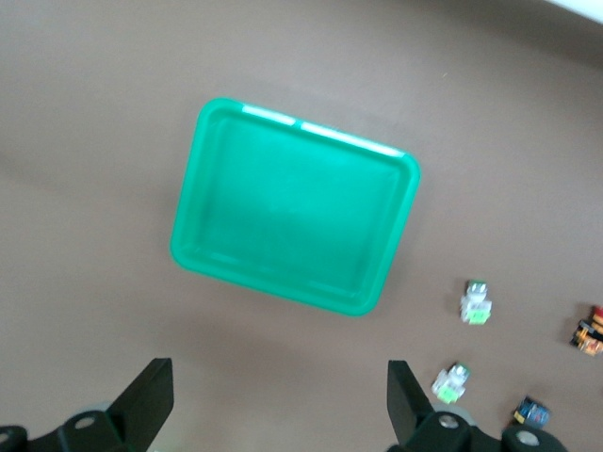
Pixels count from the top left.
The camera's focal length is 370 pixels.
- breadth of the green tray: 13.2 inches
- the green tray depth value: 22.7 inches
